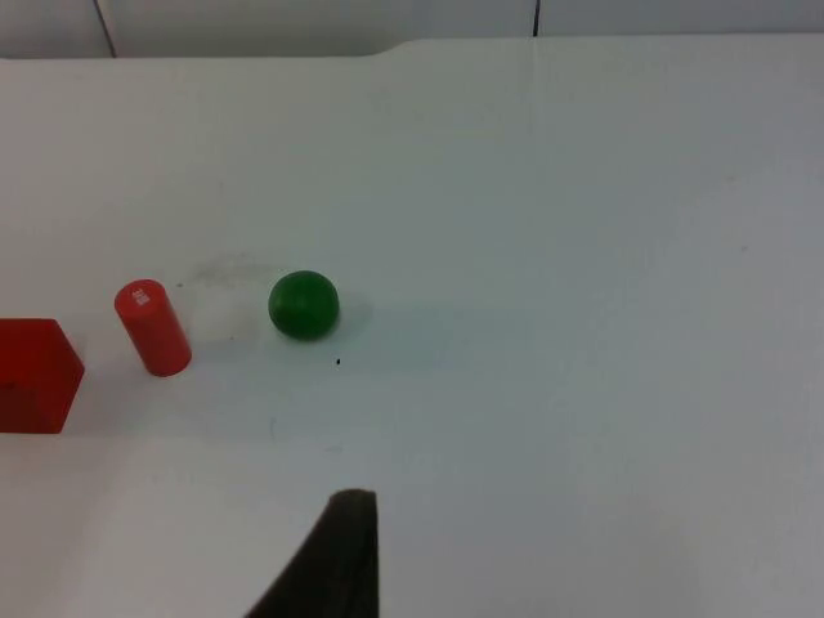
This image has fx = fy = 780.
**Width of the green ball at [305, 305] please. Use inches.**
~1.7 in

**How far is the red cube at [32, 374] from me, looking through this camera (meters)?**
~0.428 m

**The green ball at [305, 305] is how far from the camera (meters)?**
~0.475 m

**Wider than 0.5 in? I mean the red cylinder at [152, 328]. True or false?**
true

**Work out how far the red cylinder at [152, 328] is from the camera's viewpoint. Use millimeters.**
~449 mm

